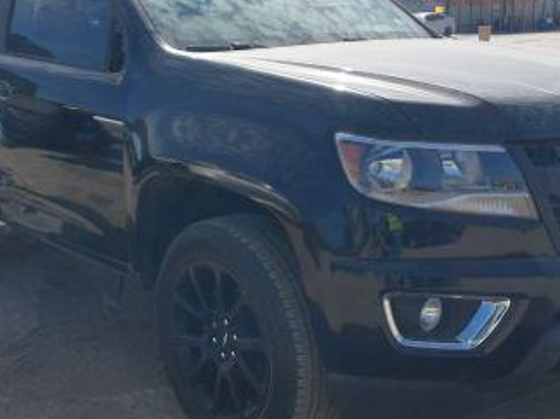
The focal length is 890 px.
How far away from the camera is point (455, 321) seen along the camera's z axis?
2647 millimetres

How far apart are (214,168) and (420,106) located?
750 millimetres

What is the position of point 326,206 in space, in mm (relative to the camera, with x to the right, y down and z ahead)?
(139, -8, 2689)

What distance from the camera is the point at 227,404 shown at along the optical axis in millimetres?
3247

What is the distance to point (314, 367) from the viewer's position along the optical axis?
9.47ft

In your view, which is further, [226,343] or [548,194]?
[226,343]

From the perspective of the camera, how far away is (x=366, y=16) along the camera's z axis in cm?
435

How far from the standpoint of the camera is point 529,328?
2.65 meters

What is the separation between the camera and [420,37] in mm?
4348

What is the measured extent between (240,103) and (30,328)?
2256 mm

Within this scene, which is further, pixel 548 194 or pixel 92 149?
pixel 92 149

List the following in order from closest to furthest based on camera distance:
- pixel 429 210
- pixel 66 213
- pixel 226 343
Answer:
pixel 429 210, pixel 226 343, pixel 66 213

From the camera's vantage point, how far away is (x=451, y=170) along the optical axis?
2639 mm

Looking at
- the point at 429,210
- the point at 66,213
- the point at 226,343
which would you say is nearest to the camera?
the point at 429,210

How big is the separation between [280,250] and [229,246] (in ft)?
0.58

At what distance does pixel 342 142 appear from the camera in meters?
2.68

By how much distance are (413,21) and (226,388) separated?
228cm

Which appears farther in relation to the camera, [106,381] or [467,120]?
[106,381]

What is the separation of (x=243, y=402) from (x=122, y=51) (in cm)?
146

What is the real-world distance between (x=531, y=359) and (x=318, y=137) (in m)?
0.91

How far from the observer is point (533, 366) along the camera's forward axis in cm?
267

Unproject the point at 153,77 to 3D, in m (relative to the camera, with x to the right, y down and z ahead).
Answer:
(-0.48, -0.50, 3.35)

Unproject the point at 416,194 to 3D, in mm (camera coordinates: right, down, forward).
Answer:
(398, -43, 2633)
